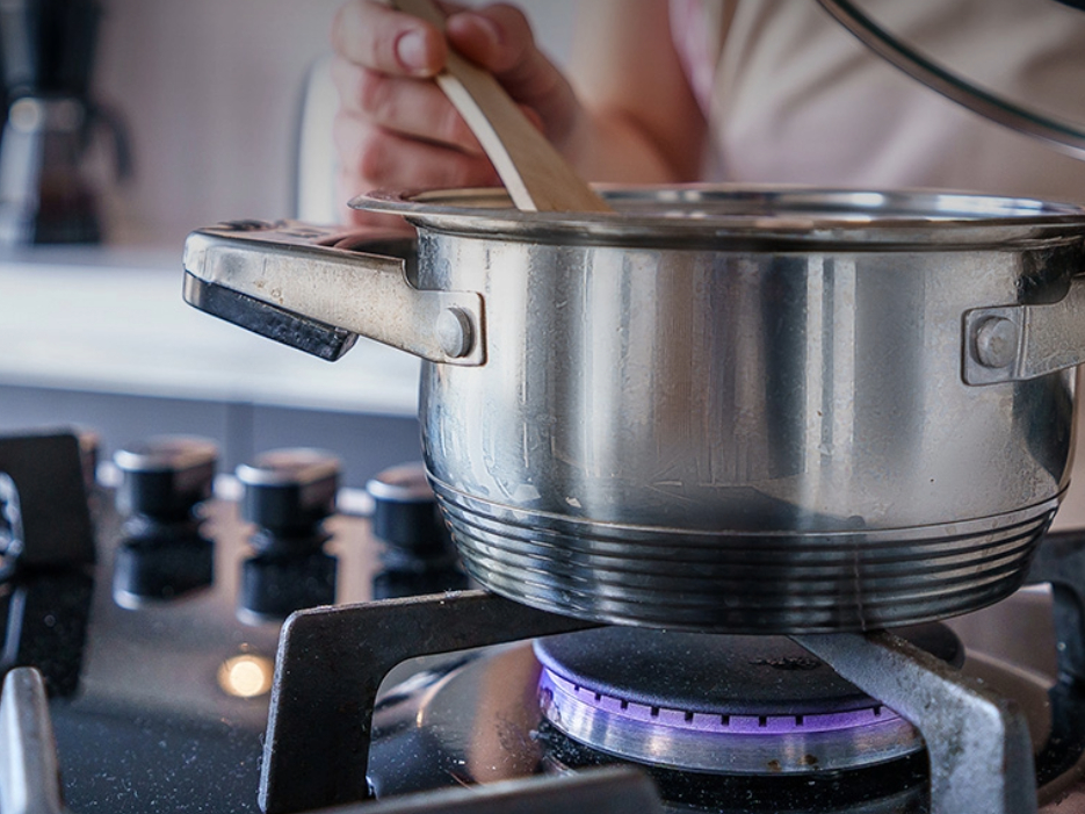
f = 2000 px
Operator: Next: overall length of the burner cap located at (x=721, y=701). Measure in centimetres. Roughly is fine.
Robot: 11
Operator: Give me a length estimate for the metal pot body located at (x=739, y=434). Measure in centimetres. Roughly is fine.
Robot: 15
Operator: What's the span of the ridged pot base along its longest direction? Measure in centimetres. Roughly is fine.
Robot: 13
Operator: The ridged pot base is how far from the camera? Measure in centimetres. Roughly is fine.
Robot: 47
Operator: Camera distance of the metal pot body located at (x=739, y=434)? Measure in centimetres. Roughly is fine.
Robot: 46
